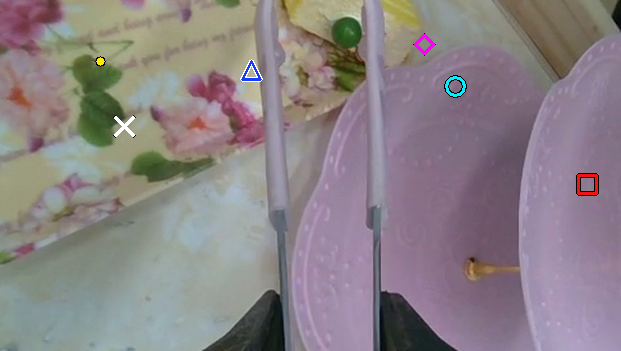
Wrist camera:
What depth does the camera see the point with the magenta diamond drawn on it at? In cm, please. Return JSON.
{"value_cm": 33.6}
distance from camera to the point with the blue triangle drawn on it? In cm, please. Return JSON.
{"value_cm": 27.4}
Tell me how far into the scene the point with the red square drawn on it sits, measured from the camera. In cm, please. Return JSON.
{"value_cm": 22.9}
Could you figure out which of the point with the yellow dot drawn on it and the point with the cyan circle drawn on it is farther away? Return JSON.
{"value": "point with the cyan circle drawn on it"}
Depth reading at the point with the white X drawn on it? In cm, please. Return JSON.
{"value_cm": 24.2}
